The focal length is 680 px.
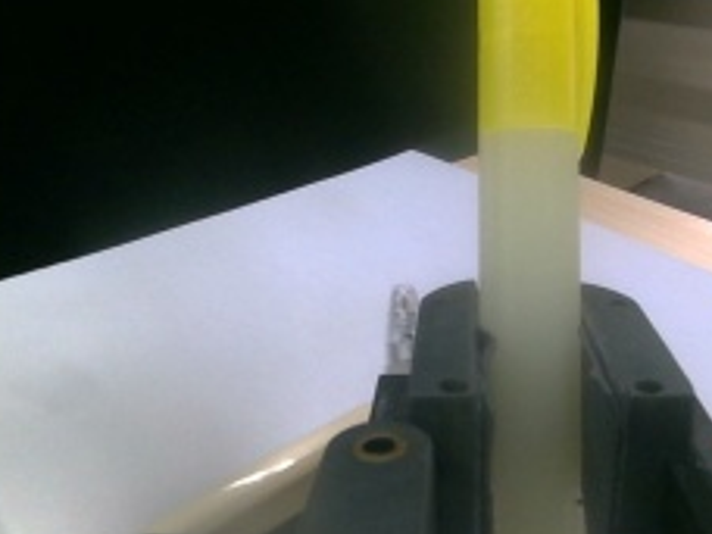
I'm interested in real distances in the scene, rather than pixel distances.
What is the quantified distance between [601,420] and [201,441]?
0.253m

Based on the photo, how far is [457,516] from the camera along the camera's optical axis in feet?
0.240

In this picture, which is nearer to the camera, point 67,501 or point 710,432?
point 710,432

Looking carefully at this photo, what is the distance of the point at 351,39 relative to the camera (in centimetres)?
79.8

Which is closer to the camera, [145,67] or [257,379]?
[257,379]

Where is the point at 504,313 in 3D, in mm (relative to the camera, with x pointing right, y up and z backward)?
(19, -6, -87)

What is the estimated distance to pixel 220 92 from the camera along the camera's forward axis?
749 mm

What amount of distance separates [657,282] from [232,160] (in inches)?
20.65

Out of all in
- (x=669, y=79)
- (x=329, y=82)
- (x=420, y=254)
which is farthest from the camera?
(x=669, y=79)

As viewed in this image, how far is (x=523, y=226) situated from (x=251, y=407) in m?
0.250

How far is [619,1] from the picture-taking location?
1175 millimetres

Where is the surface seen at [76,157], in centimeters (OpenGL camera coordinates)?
(-26.5, 10.4, -71.1)

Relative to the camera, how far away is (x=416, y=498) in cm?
6.0

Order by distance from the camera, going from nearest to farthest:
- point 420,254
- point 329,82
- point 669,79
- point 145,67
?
point 420,254, point 145,67, point 329,82, point 669,79

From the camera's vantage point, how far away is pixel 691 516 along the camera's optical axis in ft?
0.201

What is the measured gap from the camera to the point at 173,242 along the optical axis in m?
0.486

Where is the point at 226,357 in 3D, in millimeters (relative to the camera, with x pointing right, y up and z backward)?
(-64, -46, -356)

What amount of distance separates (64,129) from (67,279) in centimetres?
29.4

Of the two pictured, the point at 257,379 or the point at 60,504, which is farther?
the point at 257,379

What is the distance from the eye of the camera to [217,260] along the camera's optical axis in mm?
455

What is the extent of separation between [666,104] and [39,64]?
1376 millimetres

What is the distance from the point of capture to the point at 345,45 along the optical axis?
79.7 cm

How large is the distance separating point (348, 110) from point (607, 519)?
2.564ft
